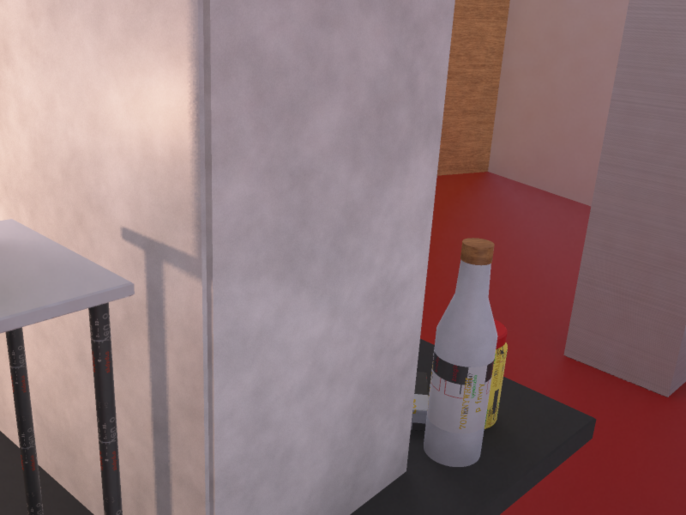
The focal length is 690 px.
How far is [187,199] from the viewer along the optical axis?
1.364 ft

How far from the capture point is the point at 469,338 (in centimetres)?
65.6

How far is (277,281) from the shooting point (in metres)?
0.469

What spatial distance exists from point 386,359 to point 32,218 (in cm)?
31.7

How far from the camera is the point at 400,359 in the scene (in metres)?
0.623

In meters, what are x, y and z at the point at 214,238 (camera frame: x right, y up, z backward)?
(-0.077, 0.012, -0.415)

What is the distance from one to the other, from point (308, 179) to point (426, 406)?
0.382 metres

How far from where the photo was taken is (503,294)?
274.9cm

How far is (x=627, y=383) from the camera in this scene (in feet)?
6.980

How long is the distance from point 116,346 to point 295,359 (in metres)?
0.135

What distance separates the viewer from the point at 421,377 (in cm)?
81.8

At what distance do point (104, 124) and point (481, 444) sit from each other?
1.594ft

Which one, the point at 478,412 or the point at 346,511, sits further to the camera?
the point at 478,412

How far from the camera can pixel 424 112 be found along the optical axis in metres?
0.549

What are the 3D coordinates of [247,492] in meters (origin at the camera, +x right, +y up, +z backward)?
(-0.070, -0.172, -0.505)

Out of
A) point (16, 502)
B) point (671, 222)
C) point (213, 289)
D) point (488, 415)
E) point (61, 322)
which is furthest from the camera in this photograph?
point (671, 222)

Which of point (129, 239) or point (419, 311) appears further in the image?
point (419, 311)
